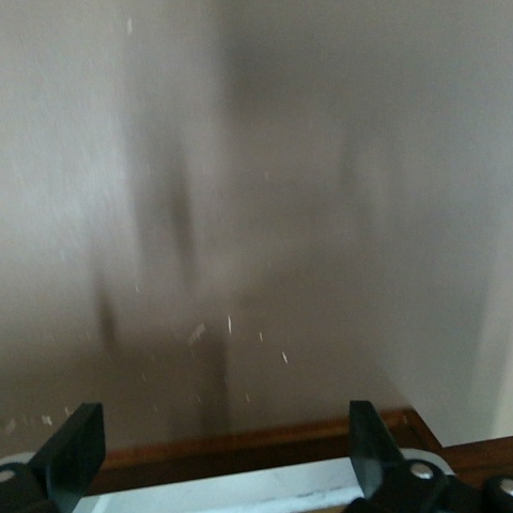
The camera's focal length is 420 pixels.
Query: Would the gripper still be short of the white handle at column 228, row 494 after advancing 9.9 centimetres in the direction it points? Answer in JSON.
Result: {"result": false}
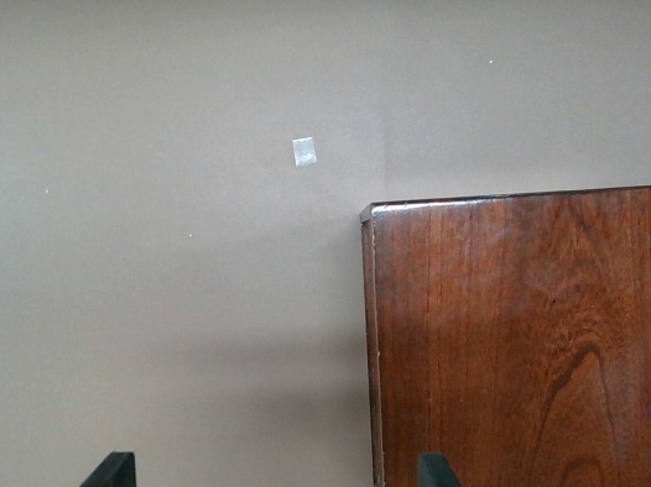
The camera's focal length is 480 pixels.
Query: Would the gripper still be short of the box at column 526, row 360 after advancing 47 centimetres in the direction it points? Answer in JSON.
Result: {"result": false}
